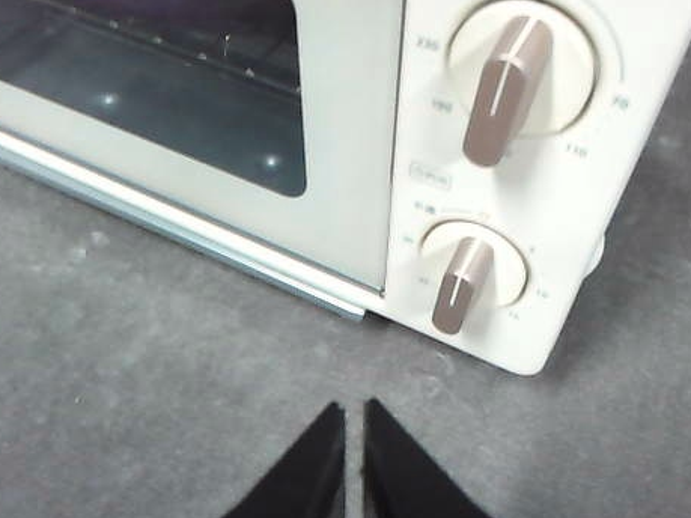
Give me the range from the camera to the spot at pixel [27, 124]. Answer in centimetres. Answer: It's about 31 centimetres away.
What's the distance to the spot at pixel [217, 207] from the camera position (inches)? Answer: It's roughly 11 inches from the lens.
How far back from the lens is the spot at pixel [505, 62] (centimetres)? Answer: 14 centimetres from the camera.
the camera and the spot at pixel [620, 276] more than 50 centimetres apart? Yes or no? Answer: no
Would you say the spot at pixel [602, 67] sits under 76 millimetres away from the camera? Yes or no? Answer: no
